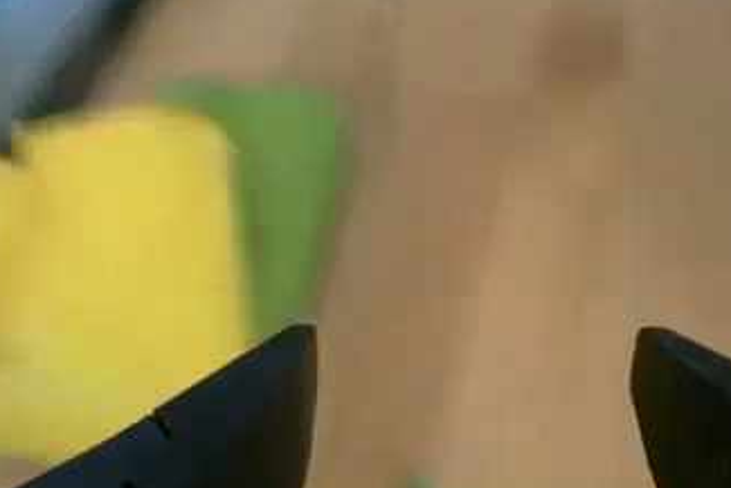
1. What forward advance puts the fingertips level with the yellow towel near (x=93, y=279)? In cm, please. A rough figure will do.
Approximately 15 cm.
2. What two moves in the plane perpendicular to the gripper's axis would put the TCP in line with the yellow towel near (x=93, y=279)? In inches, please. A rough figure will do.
Left 5 in, down 2 in.
